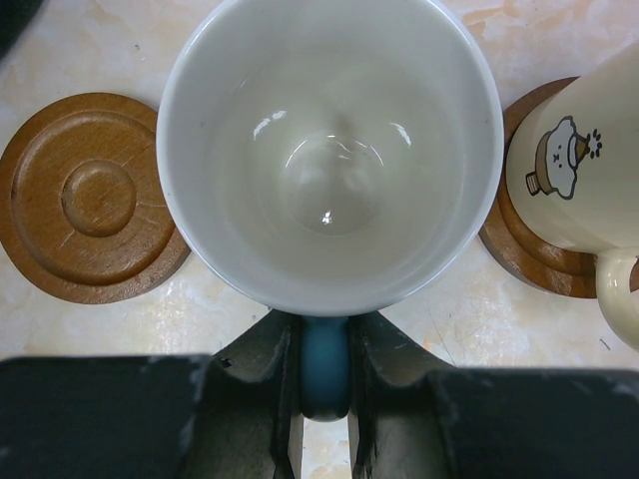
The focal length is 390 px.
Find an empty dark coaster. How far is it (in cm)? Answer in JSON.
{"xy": [91, 200], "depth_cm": 20.5}
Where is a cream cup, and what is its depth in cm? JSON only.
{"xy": [574, 170], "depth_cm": 13.4}
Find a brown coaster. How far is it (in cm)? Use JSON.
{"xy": [519, 250], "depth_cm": 19.0}
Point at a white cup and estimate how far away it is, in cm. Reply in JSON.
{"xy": [329, 150], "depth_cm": 16.4}
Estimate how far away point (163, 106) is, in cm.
9.3
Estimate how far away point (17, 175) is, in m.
0.202
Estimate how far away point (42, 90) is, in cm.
21.3
